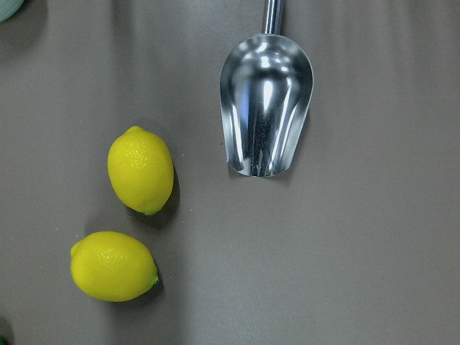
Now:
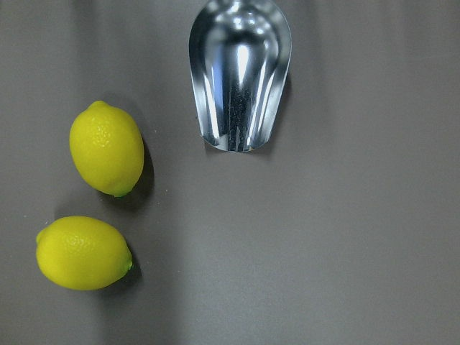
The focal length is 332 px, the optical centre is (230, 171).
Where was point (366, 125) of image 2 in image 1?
[378, 156]
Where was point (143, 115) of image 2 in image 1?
[172, 139]
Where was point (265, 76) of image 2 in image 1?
[288, 108]
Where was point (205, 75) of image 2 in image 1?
[233, 105]
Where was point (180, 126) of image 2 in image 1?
[206, 151]
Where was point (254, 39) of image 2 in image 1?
[278, 75]
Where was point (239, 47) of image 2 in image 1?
[265, 81]
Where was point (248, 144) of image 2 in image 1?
[269, 170]
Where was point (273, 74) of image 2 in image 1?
[295, 107]
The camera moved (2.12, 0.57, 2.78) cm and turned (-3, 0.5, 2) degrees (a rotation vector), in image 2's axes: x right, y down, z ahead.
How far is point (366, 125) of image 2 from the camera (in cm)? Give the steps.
In image 1: (378, 156)
Lens distortion: small
Corrected for the turn = (378, 156) rotated by (3, -0.5, -2) degrees = (374, 134)
Shift in y = 134 − 125 = 9 px, too small to triangulate
Estimated depth ≈ 35.4 cm
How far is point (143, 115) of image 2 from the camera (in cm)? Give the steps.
In image 1: (172, 139)
Lens distortion: small
Corrected for the turn = (172, 139) rotated by (3, -0.5, -2) degrees = (167, 123)
Shift in x = 167 − 143 = 24 px
Pixels from centre = 167 − 230 = -63 px
Depth = (focal length × move right − pixels from centre × move ahead) / shift = (332 × 2.12 − (-63) × 2.78) / 24 = (703.84 − (-175.14)) / 24 = 878.98 / 24 = 36.6 cm
